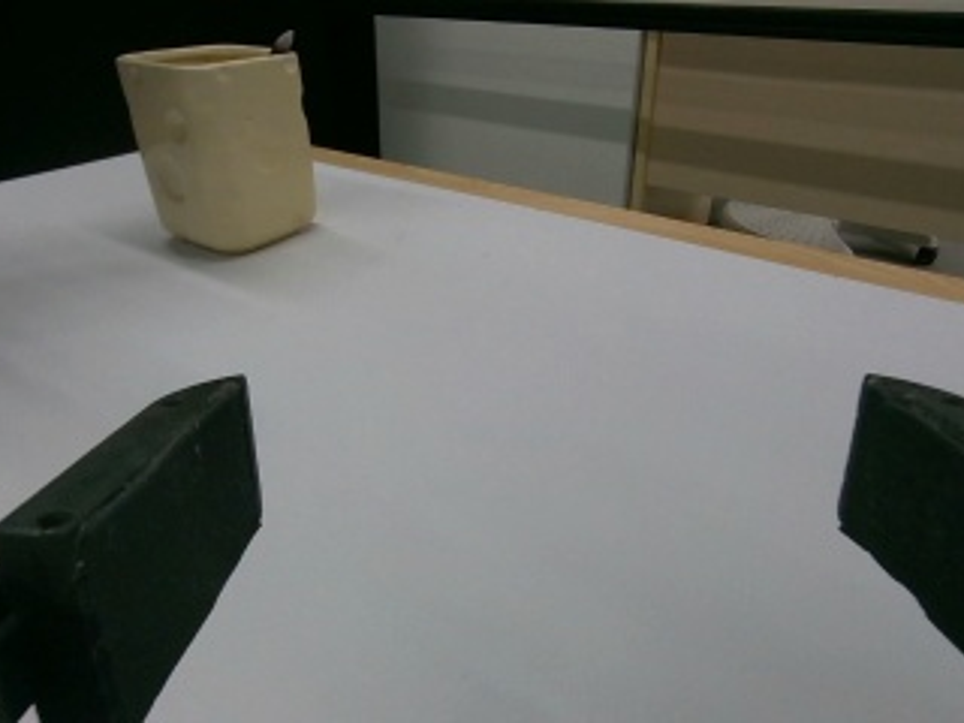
the cup grip opening: 99 millimeters.
the cup camera depth: 353 millimeters.
